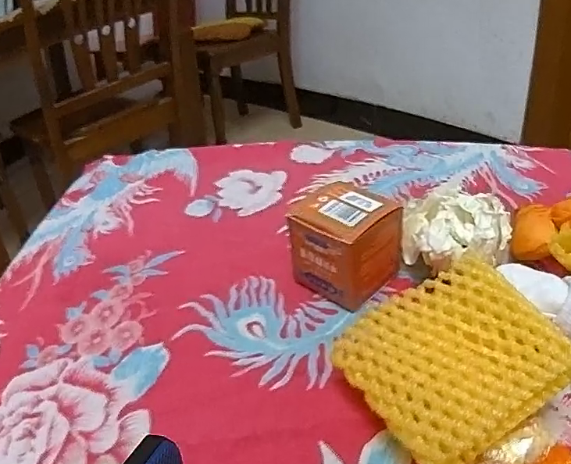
**Which object has the greater depth, the spot at <199, 277> or the spot at <473, 83>?**
spot at <473, 83>

**The spot at <69, 142> to the spot at <473, 83>, how far? Measure in cm. Digits only.**
122.4

**need distance the spot at <477, 459> to the spot at <362, 232>
Measure in cm. Digits only.**
11.9

**Camera distance of the spot at <479, 138>? Measure in cm. Digits only.**
153.6

**Camera-wise, the spot at <213, 311> or the spot at <477, 459>, which is closer?**
spot at <477, 459>

**Which object has the greater depth, the spot at <69, 142> or the spot at <362, 232>?**
spot at <69, 142>

**How far are the spot at <213, 311> and the spot at <199, 277> from each other? Measure in cm. Digits only.**
3.5

